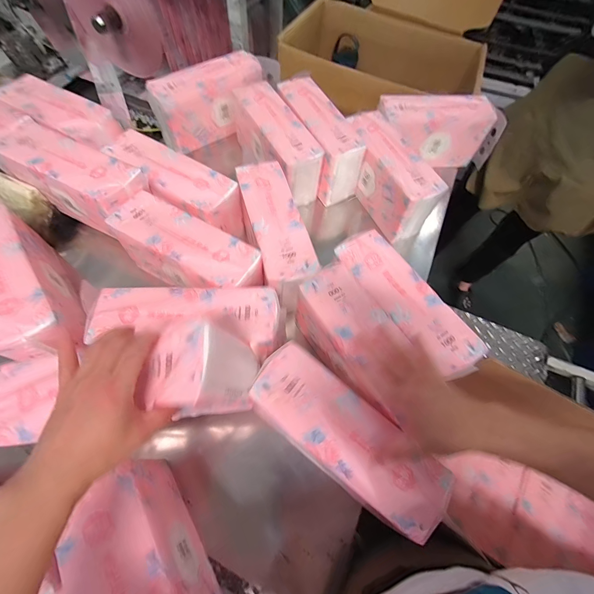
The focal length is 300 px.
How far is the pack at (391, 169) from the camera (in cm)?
64.8
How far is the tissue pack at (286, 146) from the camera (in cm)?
66.5
